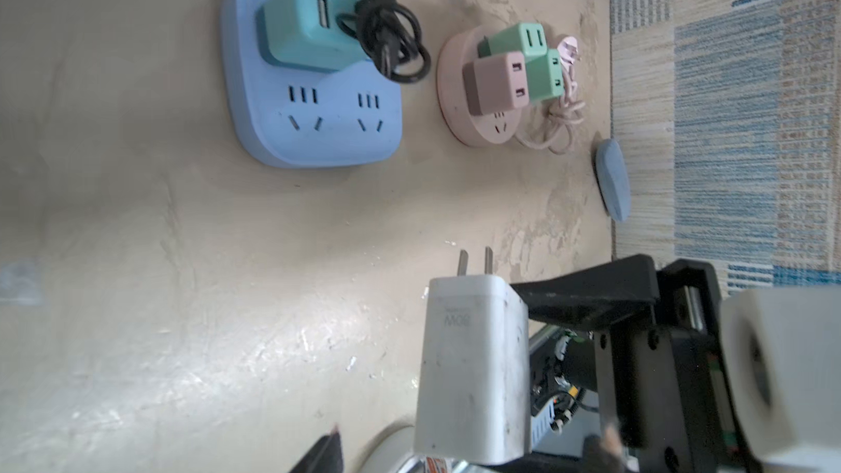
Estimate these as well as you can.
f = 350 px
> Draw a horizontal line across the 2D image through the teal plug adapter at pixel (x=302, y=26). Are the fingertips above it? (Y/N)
N.
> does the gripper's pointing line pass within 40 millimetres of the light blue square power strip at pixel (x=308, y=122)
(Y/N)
N.
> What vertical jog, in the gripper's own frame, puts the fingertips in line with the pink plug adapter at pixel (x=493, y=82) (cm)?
Up by 4.3 centimetres.
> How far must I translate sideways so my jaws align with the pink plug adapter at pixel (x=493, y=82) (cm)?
Right by 2.4 centimetres.
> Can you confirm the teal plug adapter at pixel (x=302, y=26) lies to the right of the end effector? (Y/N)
N.
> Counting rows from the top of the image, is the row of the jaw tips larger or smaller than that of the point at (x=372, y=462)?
Smaller.
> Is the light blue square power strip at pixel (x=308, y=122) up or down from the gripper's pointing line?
Up.
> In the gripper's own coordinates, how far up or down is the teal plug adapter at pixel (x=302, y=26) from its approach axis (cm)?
Up by 8.6 centimetres.
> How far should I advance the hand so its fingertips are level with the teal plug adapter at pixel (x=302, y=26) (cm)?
Around 11.3 centimetres.
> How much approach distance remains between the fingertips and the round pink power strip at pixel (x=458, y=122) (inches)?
Around 10.0 inches.
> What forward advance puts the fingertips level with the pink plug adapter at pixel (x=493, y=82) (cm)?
Around 26.2 centimetres.
